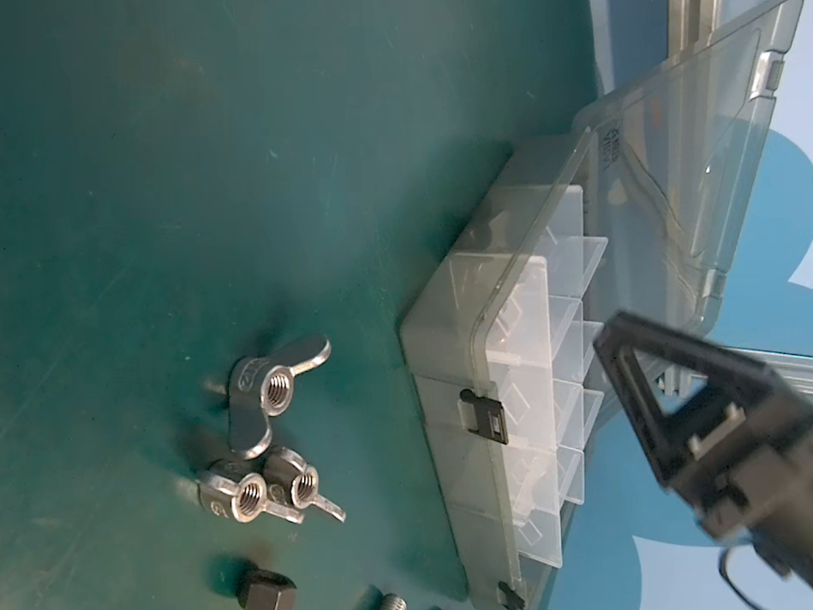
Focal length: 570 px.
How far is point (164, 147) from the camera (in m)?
0.166
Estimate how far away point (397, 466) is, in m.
0.325
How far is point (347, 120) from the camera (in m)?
0.233
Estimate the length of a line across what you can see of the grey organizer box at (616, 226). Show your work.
True size ≈ 38.5 cm
Edges: (445, 505), (749, 12)
Size in pixels = √((749 − 445)² + (505 − 12)²) = 579 px
